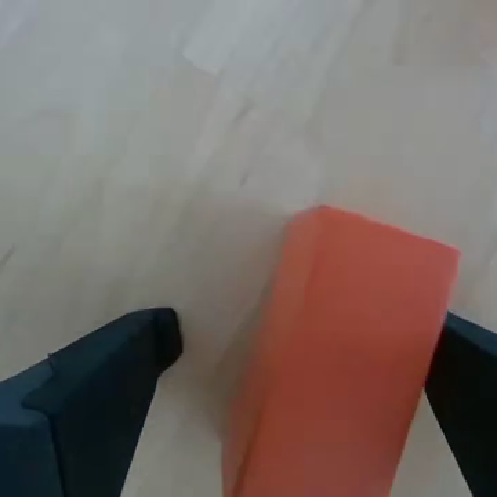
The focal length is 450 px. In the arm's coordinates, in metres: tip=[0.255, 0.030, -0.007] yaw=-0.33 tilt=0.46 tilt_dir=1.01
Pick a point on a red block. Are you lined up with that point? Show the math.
Red block: at (348, 347)
Spot straight below the gripper: (282, 331)
Gap right in the picture ≈ 0.009 m
Gap up in the picture ≈ -0.002 m
Picture right, in the arm's axes = (cos(yaw), sin(yaw)) = (cos(-0.33), sin(-0.33)) = (0.946, -0.324)
Picture up, in the arm's axes = (-sin(yaw), cos(yaw)) = (0.324, 0.946)
Move = gap right · picture right + gap up · picture up = 0.009 · (0.946, -0.324) + (-0.002) · (0.324, 0.946) = (0.008, -0.005) m
New position = tip + move = (0.255, 0.030) + (0.008, -0.005) = (0.263, 0.025) m
Length of the move = √(0.008² + (-0.005)²) = 0.009 m
Lined up (within 0.02 m)? 0.009 < 0.02, so yes
